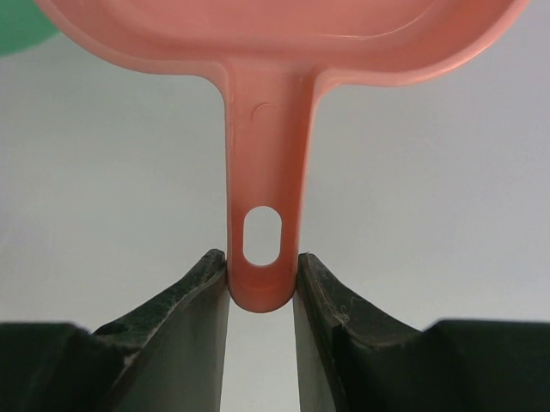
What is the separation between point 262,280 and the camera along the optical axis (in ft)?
0.412

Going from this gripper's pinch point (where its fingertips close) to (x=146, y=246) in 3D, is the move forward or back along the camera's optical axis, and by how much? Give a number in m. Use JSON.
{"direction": "forward", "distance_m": 0.125}

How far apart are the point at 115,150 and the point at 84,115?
38 mm

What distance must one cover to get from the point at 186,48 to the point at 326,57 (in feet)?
0.134

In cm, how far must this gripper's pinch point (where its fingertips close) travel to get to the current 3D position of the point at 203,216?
11.1

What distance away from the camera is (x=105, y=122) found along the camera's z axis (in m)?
0.267

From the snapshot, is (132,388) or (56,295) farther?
(56,295)

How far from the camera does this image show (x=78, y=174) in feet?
0.942

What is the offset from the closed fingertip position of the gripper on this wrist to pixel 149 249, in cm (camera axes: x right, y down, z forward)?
(-8.7, 1.4, 12.5)

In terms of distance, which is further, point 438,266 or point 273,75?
point 438,266

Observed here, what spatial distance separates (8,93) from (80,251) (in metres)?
0.145

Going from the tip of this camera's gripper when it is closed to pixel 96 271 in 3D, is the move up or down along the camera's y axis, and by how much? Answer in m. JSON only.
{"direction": "down", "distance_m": 0.035}

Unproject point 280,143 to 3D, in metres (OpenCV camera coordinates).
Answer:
(0.002, -0.018, 0.111)

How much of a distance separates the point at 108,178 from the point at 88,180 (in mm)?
21

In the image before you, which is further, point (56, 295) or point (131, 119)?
point (56, 295)

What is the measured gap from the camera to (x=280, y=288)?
12.7 cm

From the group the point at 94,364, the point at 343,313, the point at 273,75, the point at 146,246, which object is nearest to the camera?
the point at 94,364

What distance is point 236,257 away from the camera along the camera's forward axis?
0.400ft

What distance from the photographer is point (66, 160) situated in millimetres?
290

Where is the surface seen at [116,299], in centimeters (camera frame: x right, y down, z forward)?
(-12.8, 7.6, 29.8)

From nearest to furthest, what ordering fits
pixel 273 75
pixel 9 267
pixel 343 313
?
pixel 343 313, pixel 273 75, pixel 9 267

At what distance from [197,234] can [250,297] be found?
0.451ft

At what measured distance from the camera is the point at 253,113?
0.353ft

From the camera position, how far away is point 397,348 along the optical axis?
40 mm

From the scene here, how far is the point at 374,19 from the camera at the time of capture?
0.381 ft

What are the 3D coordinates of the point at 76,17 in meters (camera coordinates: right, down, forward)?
(-0.053, -0.050, 0.097)

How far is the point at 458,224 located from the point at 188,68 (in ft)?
0.677
